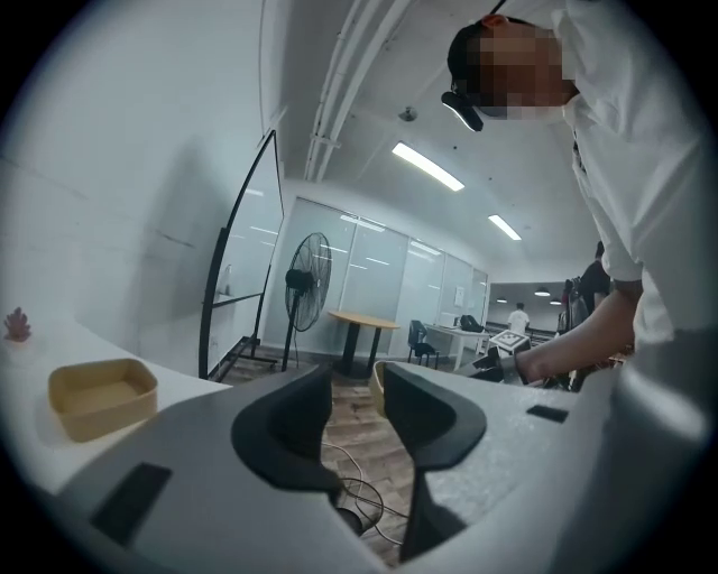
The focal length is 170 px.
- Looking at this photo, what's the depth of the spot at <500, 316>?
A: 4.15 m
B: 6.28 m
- A: 4.15 m
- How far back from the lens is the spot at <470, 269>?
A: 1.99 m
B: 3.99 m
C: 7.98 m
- B: 3.99 m
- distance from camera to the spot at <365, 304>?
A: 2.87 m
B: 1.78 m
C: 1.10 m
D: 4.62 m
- A: 2.87 m
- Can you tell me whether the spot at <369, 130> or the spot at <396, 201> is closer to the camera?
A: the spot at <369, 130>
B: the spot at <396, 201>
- A: the spot at <369, 130>
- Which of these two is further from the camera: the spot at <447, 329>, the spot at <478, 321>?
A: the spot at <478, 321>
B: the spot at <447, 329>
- A: the spot at <478, 321>
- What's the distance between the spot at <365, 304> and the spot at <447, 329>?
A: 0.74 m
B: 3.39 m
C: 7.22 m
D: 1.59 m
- D: 1.59 m
